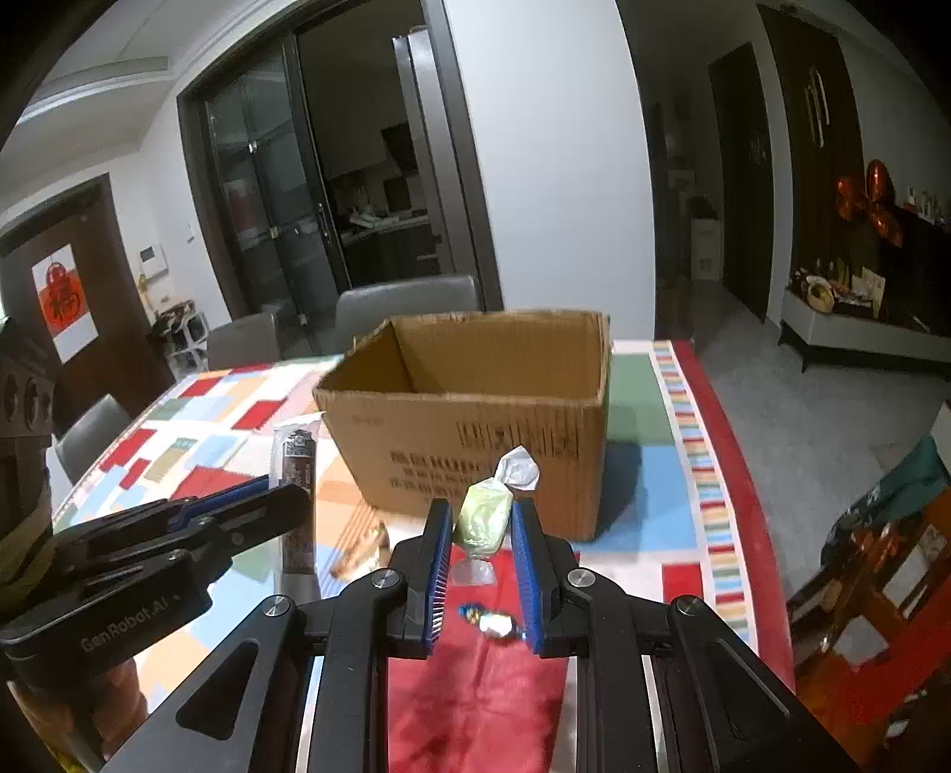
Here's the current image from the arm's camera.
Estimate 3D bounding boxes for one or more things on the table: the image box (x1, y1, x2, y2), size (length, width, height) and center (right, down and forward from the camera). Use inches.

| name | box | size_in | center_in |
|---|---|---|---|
| gold wrapped candy | [459, 603, 524, 642] | [2.0, 0.9, 0.7] | [0.4, 7.0, 9.2] |

